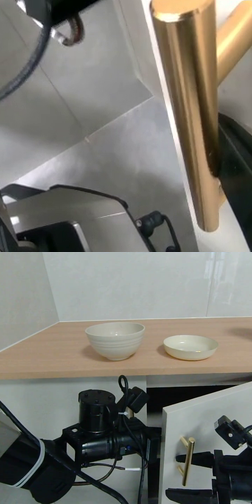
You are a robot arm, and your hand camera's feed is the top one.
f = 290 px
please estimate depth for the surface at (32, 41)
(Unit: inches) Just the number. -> 24.9
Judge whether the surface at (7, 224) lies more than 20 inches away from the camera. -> nope
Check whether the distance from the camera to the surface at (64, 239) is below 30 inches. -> yep
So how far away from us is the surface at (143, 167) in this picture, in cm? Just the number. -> 88.2
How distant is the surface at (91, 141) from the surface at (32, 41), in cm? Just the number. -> 43.5
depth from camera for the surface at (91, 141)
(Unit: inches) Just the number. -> 38.6
